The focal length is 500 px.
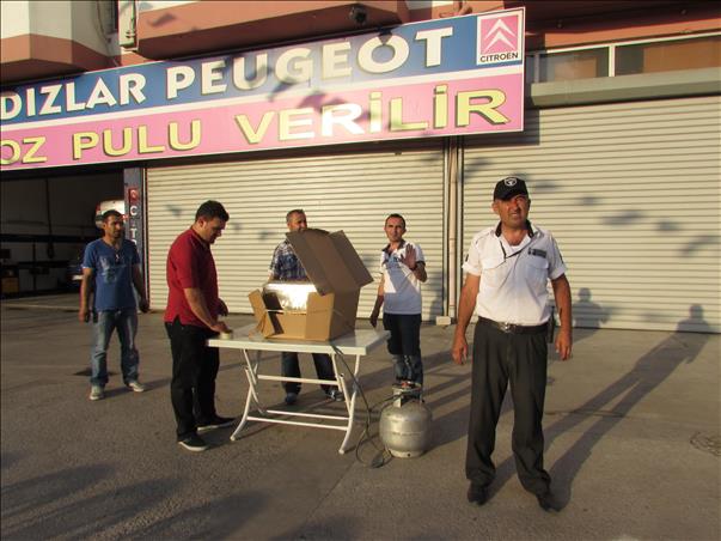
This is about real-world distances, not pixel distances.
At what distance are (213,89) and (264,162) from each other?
1652mm

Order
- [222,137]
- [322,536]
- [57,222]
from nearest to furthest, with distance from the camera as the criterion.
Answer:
[322,536]
[222,137]
[57,222]

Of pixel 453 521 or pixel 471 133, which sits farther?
pixel 471 133

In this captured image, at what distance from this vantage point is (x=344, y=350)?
3.50 m

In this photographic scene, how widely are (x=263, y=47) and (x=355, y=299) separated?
7.14 meters

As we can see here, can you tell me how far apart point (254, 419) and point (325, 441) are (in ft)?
1.99

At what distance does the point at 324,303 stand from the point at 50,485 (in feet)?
7.16

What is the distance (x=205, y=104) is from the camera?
9.71 meters

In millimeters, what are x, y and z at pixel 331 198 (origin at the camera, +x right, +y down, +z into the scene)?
(-555, -1399, 9719)

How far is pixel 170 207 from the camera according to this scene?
10938mm

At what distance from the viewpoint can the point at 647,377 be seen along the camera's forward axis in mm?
5562

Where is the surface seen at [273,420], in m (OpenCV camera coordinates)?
(-0.69, 1.19, 3.98)

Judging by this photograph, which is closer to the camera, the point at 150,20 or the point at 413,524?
the point at 413,524

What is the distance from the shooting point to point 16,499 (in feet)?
10.5

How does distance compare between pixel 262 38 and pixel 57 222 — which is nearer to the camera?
pixel 262 38

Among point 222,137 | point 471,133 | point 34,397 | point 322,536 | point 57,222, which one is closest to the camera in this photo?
point 322,536

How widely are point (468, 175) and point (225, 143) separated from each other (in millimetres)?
4638

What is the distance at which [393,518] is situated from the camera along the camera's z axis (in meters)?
2.83

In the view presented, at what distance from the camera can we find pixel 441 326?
8859 mm

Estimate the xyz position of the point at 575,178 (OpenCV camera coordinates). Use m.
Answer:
(3.60, -1.53, 8.41)

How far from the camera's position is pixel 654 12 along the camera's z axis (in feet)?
26.1

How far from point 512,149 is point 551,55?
67.2 inches

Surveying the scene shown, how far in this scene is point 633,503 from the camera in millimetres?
2951
